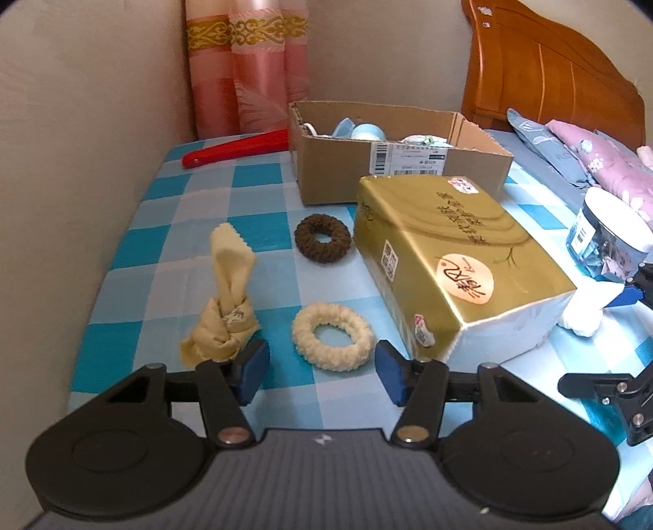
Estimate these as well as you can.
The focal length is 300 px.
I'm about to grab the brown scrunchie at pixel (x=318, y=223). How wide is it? 0.044 meters wide.
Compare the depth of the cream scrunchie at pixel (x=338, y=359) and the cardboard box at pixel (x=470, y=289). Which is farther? The cream scrunchie is the farther one.
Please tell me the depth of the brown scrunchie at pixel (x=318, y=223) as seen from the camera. The depth is 0.239 meters.
